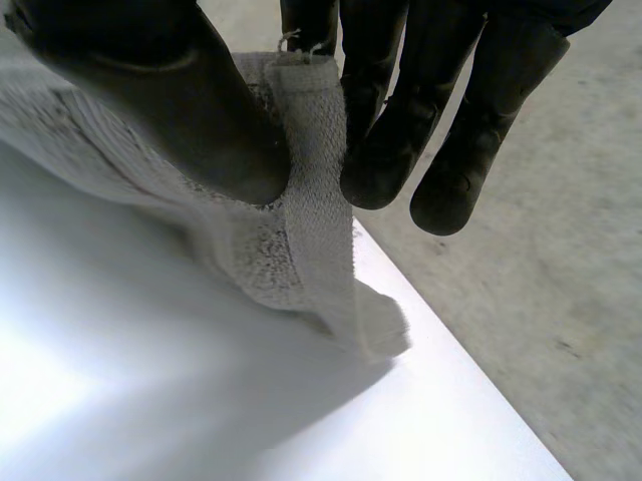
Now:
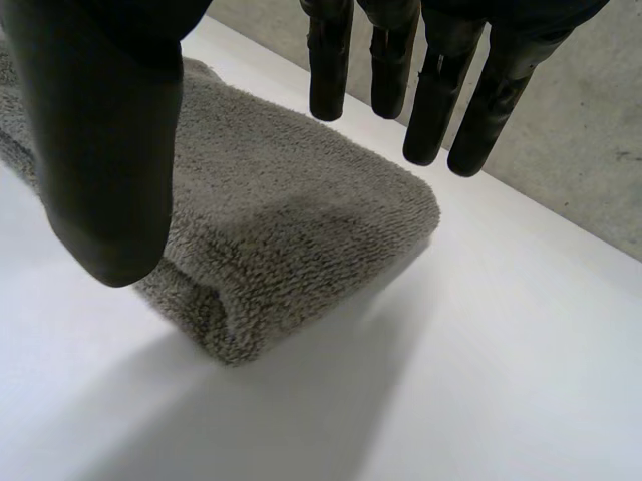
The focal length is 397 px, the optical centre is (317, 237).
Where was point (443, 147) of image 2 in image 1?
[402, 274]
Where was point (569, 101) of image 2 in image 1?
[526, 275]
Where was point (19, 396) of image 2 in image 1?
out of view
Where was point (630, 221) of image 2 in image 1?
[556, 414]
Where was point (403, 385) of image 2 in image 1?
out of view
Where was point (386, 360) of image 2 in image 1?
out of view
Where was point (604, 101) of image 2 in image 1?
[557, 288]
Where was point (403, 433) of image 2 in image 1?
out of view
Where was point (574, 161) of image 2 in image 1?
[517, 334]
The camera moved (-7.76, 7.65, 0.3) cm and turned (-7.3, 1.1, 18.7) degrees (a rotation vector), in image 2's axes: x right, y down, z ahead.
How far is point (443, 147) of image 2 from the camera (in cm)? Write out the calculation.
Match in image 1: (402, 274)
Lens distortion: small
Corrected for the turn = (402, 274) rotated by (7.3, -1.1, -18.7) degrees = (393, 196)
Parallax in x = 393 − 443 = -50 px
Pixels from centre = 393 − 317 = 76 px
Depth = (focal length × move right − pixels from centre × move ahead) ÷ parallax = (397 × (-7.76) − 76 × 0.3) ÷ (-50) = (-3080.72 − 22.8) ÷ (-50) = -3103.52 ÷ (-50) = 62.1 cm
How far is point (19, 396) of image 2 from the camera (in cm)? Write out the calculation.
Match in image 1: out of view, so can't triangulate
Depth by eye ≈ 18.1 cm
